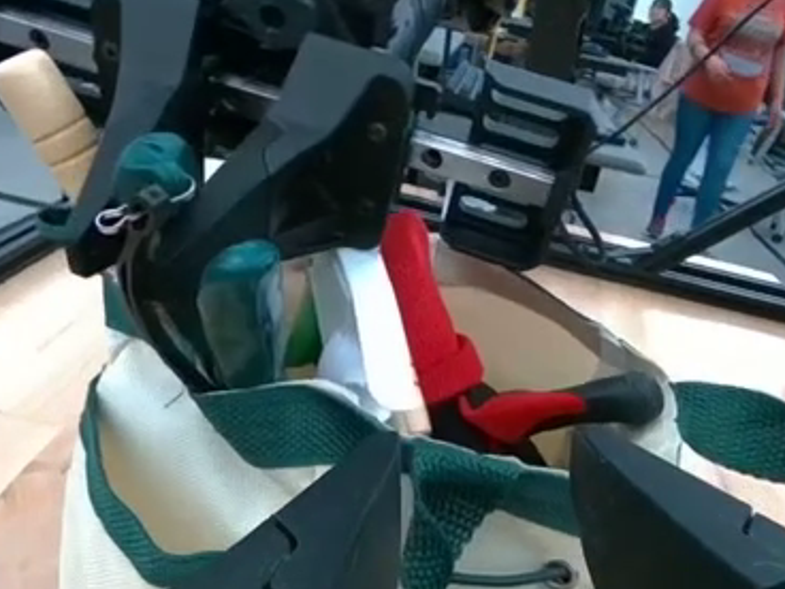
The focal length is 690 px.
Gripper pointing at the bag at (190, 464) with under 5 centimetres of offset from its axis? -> Nope
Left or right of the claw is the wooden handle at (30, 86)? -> Left
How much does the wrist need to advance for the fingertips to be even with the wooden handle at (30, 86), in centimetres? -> Around 8.9 centimetres
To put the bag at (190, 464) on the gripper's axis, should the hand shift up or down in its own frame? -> Down
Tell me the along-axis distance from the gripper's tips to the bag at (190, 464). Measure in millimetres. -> Around 57 millimetres
